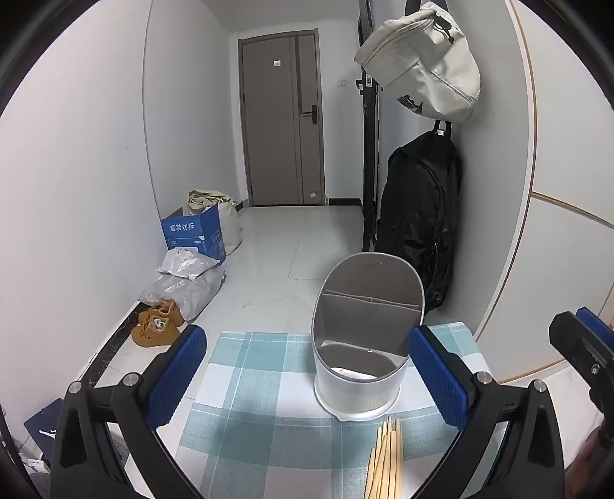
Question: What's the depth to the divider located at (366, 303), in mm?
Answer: 234 mm

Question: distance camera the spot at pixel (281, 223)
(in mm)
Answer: 2139 mm

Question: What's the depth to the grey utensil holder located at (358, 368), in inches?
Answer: 8.4 in

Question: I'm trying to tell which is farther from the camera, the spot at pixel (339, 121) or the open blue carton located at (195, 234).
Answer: The spot at pixel (339, 121)

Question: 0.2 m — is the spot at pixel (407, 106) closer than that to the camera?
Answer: No

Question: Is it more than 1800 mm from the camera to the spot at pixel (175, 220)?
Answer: No

